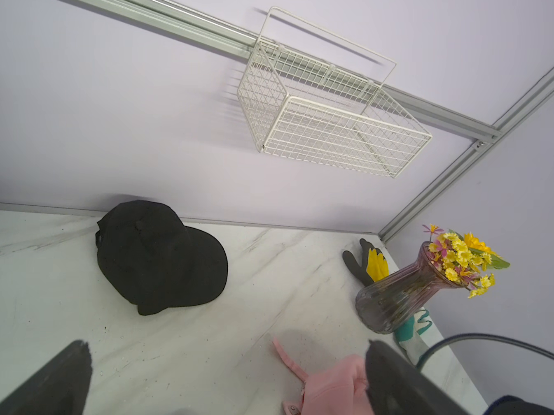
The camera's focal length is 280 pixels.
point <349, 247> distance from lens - 87.4 centimeters
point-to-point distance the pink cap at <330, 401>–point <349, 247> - 48.1 centimeters
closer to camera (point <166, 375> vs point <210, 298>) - point <166, 375>
